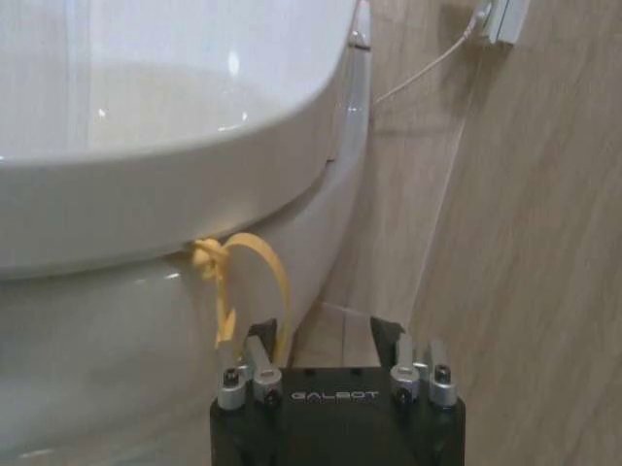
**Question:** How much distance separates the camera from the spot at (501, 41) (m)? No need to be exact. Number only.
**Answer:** 0.57

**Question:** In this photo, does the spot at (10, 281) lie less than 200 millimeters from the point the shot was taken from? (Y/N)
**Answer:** Y.

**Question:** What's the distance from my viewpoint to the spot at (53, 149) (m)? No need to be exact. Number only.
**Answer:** 0.13

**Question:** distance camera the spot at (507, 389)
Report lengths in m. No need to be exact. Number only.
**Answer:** 0.39

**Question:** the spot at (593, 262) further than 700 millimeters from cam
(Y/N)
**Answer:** N.

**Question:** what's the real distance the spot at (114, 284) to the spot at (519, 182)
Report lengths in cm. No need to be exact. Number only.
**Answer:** 52

